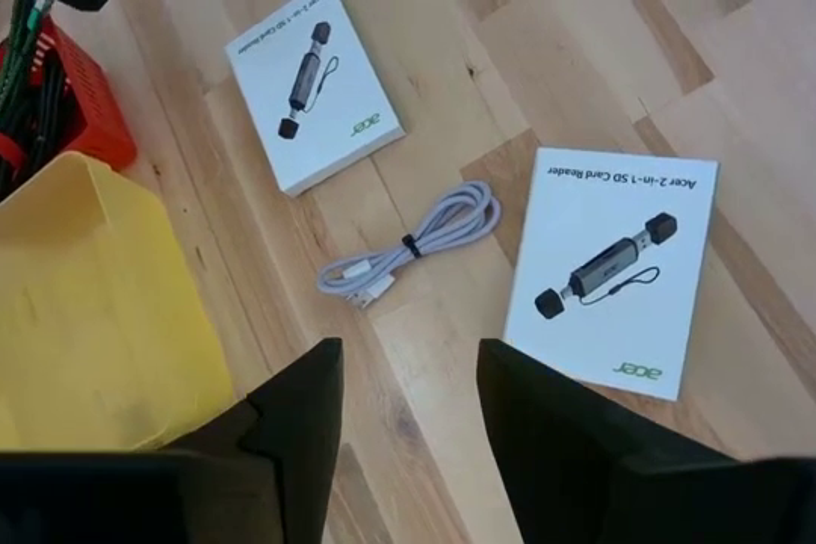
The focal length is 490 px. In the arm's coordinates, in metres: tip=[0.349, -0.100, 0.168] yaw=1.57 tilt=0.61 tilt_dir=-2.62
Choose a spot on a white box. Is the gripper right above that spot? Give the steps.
White box: at (340, 121)
Where the gripper would land: (491, 361)
Error right in the image: about -0.079 m
Error up in the image: about 0.144 m
Image right, in the arm's axes = (cos(yaw), sin(yaw)) = (cos(1.57), sin(1.57)) = (0.001, 1.000)
Image up, in the arm's axes = (-sin(yaw), cos(yaw)) = (-1.000, 0.001)
Move = error right * image right + error up * image up = -0.079 * (0.001, 1.000) + 0.144 * (-1.000, 0.001) = (-0.144, -0.079) m
Goal = tip + move = (0.349, -0.100) + (-0.144, -0.079) = (0.205, -0.179) m
Length of the move = sqrt((-0.144)^2 + (-0.079)^2) = 0.164 m
Lined up (within 0.02 m)? 0.164 >= 0.02, so no
